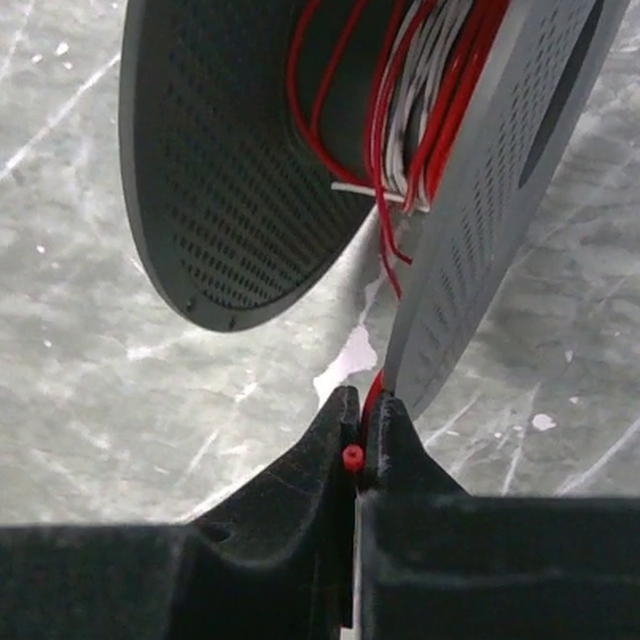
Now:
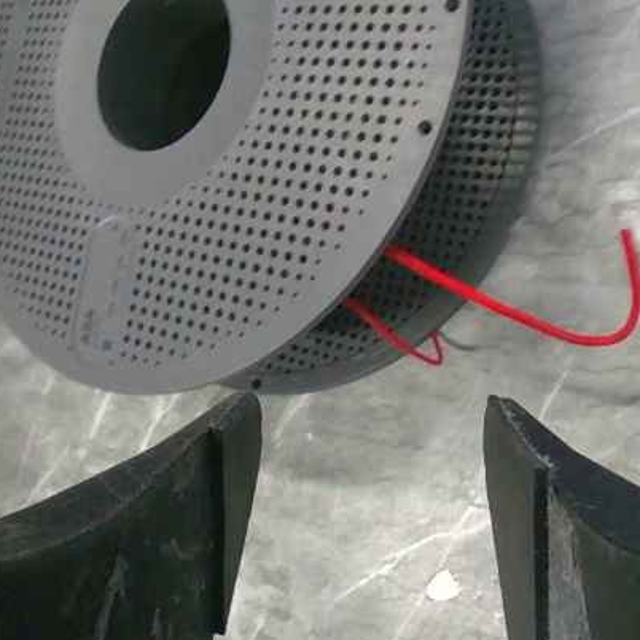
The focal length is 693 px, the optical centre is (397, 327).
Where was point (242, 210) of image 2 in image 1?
moved
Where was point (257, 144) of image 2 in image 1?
moved
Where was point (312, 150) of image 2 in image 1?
moved
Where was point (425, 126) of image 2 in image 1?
moved
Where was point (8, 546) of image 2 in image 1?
on the gripper
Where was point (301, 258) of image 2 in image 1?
moved
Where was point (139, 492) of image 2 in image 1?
on the gripper
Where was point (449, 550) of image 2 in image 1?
out of view
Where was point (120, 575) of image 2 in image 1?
on the gripper
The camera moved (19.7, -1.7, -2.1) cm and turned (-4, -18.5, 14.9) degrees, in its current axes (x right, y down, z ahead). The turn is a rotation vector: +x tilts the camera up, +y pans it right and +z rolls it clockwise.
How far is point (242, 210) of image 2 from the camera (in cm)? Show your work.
In image 1: it moved, so can't triangulate
Depth ≈ 18.7 cm
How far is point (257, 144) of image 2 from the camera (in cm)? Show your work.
In image 1: it moved, so can't triangulate
Depth ≈ 18.7 cm
